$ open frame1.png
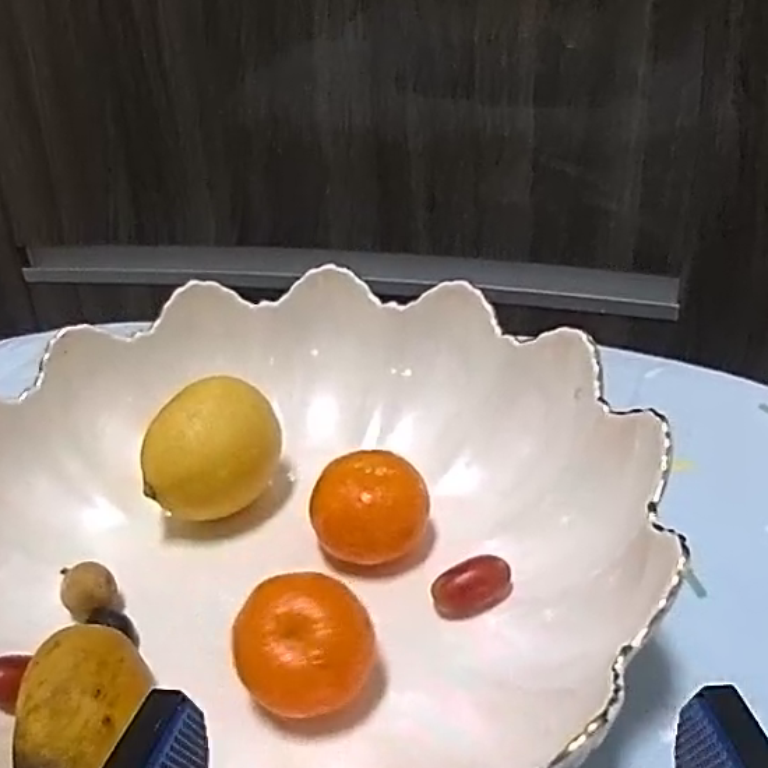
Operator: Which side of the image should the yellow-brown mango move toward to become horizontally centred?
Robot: Right.
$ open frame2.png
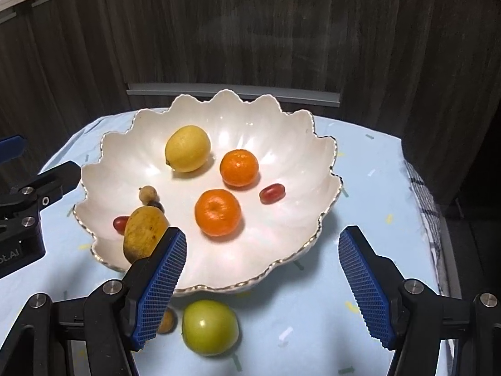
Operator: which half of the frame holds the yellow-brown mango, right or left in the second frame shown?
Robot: Left.
